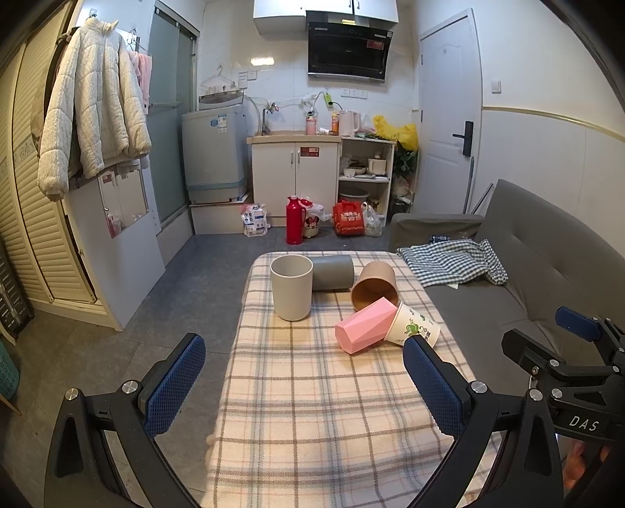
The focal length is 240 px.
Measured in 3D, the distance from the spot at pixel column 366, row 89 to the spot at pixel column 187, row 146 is 5.6 feet.
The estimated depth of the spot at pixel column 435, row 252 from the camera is 3.3 feet.
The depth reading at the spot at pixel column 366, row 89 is 5.8 feet.
